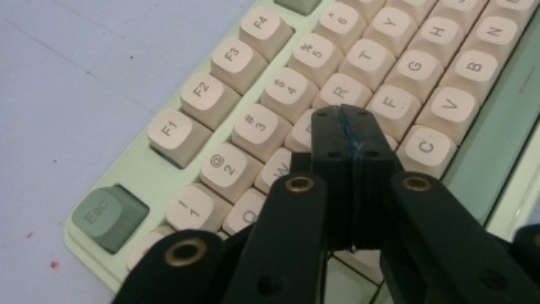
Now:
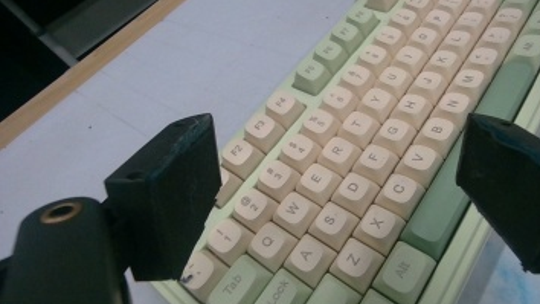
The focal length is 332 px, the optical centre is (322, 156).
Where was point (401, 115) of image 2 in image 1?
[426, 45]
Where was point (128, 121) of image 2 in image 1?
[54, 46]
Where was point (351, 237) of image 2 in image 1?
hidden
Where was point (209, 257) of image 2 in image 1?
hidden
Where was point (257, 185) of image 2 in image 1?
[231, 138]
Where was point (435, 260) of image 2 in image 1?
hidden
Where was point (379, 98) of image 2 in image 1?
[394, 21]
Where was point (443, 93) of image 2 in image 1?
[478, 18]
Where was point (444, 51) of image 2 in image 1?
out of view
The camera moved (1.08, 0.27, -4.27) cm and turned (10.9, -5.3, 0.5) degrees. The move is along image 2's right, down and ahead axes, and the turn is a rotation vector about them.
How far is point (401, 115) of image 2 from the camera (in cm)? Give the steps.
Match in image 1: (426, 45)
Lens distortion: small
Without the rotation = (426, 45) rotated by (-10.9, 5.3, -0.5) degrees = (455, 108)
Shift in x = 455 − 401 = 54 px
Pixels from centre = 455 − 322 = 133 px
Depth = (focal length × move right − pixels from centre × move ahead) / shift = (332 × 1.08 − 133 × (-4.27)) / 54 = (358.56 − (-567.91)) / 54 = 926.47 / 54 = 17.2 cm
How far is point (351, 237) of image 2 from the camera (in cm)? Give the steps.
Match in image 1: hidden, so can't triangulate
Depth by eye ≈ 14.8 cm
